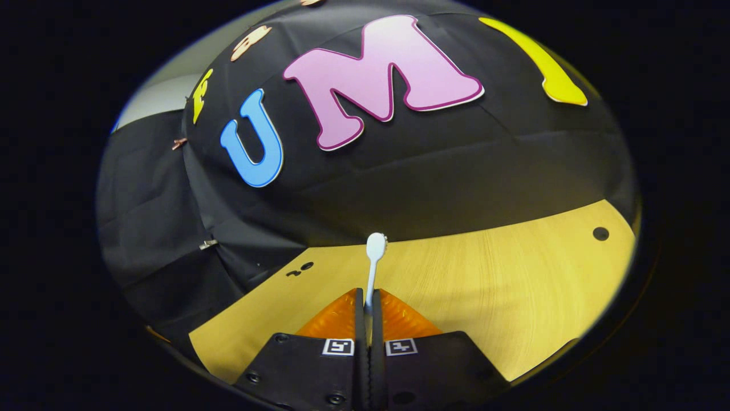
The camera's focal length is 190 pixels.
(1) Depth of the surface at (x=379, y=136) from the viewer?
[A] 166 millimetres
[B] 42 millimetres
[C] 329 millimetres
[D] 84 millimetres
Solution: C
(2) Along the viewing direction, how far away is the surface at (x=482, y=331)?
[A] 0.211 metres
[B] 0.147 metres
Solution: B
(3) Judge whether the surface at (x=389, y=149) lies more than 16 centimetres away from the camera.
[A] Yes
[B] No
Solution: A
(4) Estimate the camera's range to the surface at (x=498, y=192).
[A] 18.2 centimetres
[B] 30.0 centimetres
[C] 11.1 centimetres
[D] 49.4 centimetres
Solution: B
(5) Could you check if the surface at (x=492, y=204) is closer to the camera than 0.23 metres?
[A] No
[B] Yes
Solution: A
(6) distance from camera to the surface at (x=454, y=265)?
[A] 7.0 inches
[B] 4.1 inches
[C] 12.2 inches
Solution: C
